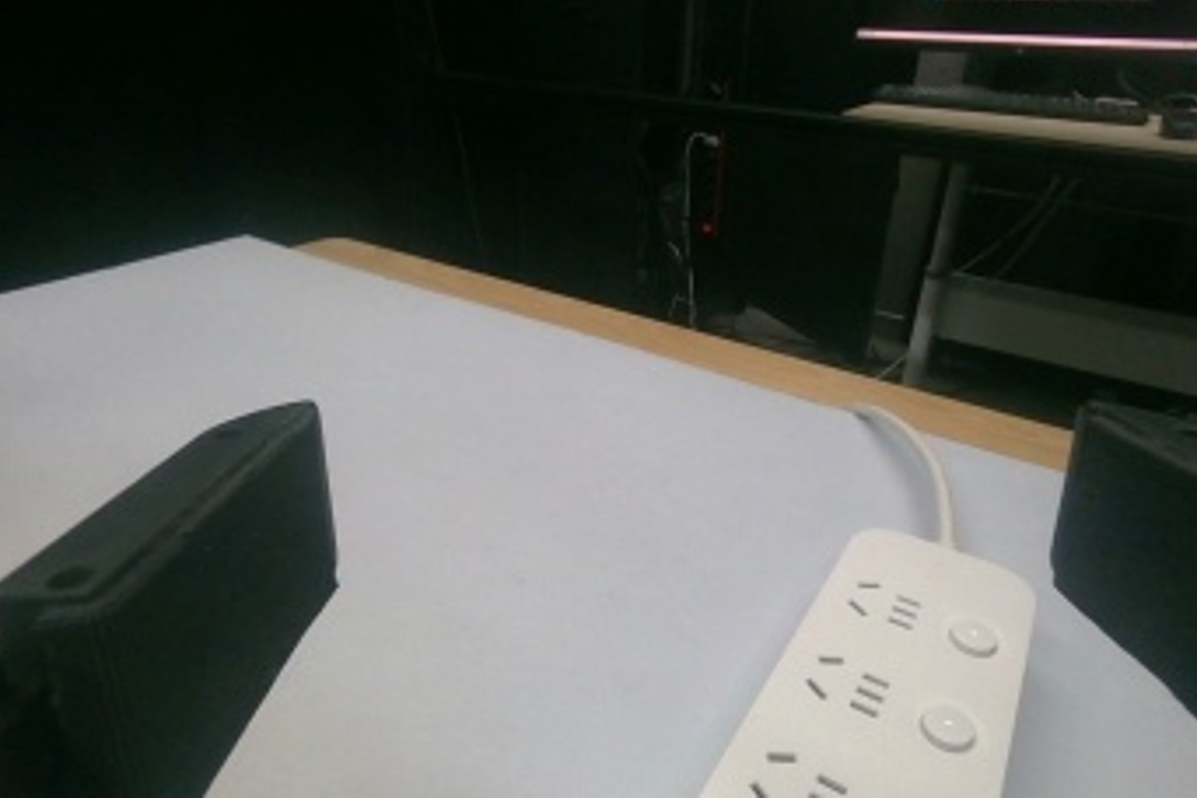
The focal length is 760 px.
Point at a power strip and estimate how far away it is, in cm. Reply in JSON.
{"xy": [880, 719], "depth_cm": 21.8}
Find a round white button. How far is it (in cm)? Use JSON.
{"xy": [946, 726], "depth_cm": 21.4}
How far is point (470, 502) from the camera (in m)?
0.359
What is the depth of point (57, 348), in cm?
49.4
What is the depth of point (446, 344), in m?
0.527
